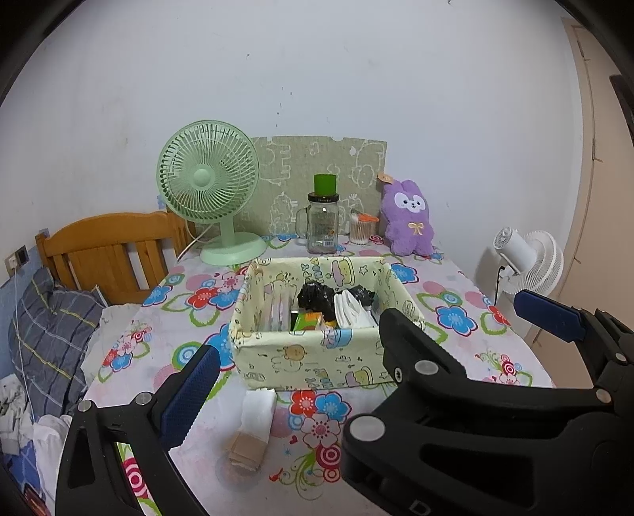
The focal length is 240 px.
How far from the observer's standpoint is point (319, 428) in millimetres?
227

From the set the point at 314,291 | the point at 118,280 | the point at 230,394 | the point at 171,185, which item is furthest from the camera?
the point at 118,280

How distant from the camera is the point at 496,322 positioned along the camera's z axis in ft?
1.213

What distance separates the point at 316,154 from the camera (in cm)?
60.8

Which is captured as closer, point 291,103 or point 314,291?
point 314,291

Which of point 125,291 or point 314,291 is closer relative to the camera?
point 314,291

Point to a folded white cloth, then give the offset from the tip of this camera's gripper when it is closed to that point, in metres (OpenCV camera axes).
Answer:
[258, 413], offset (-0.065, 0.109, 0.095)

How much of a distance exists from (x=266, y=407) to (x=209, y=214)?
1.284ft

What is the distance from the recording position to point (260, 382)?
0.246 m

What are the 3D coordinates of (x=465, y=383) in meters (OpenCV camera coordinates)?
(0.040, 0.029, 0.054)

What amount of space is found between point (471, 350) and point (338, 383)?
22.4 centimetres

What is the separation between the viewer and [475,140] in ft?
1.925

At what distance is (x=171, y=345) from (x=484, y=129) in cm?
101.7

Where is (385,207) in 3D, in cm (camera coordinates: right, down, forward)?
(17.7, -19.0, 62.4)

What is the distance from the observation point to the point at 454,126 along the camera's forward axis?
1.865 feet

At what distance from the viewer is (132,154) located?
524mm

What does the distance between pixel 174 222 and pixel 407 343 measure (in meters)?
0.727

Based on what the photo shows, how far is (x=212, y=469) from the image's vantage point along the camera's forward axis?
0.172m
